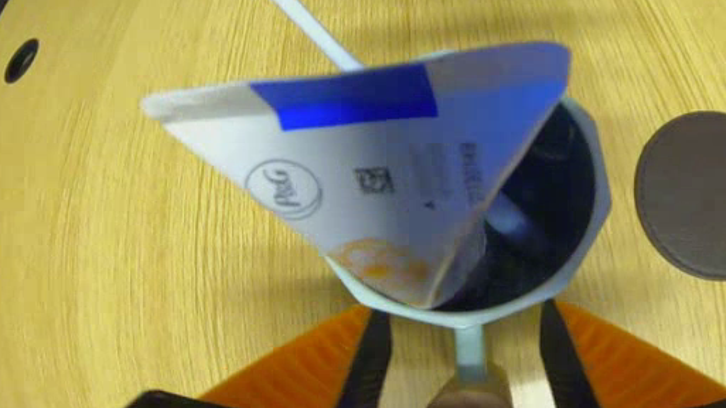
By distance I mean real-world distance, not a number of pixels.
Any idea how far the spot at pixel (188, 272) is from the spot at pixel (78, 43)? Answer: The real-world distance between the spot at pixel (188, 272) and the spot at pixel (78, 43) is approximately 35.9 cm.
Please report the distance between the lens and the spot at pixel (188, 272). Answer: The estimated depth of the spot at pixel (188, 272) from the camera is 31.3 cm.
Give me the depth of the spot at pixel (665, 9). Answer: The scene depth at the spot at pixel (665, 9) is 26.2 cm.
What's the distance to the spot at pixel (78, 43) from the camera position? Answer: The camera sees the spot at pixel (78, 43) at a depth of 43.7 cm.
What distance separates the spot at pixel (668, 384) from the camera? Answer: In this image, the depth of the spot at pixel (668, 384) is roughly 8.5 cm.
